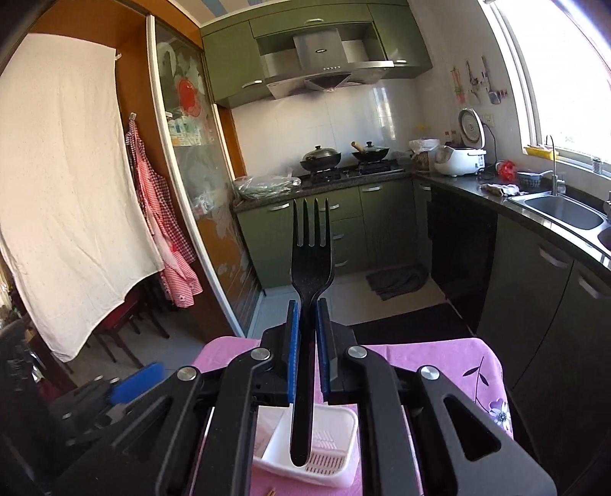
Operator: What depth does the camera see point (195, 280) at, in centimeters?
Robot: Maybe 114.1 cm.
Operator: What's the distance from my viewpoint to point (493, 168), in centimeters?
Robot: 102.8 cm or so.
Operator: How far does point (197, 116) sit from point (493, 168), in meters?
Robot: Around 1.909 m, point to point.
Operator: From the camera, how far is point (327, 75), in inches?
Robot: Point (327, 75) sits about 53.5 in away.
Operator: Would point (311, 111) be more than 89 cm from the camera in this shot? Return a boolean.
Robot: true
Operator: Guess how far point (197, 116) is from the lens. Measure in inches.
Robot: I'd say 48.7 in.
